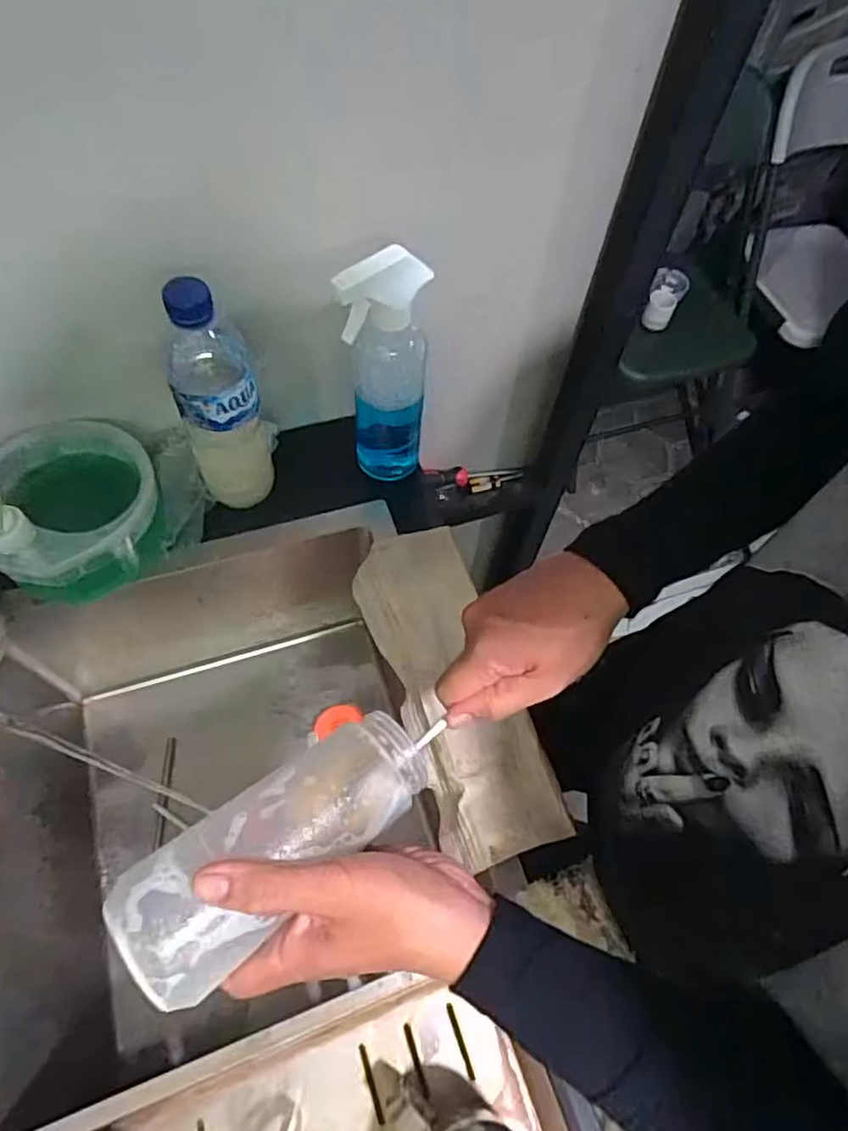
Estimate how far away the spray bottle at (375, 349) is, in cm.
54.0
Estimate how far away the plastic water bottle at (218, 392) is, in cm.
52.1
